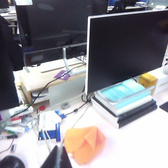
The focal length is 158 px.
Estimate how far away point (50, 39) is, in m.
0.86
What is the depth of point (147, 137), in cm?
72.1
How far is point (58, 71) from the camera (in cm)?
100.3
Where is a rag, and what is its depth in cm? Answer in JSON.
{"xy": [84, 143], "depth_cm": 62.9}
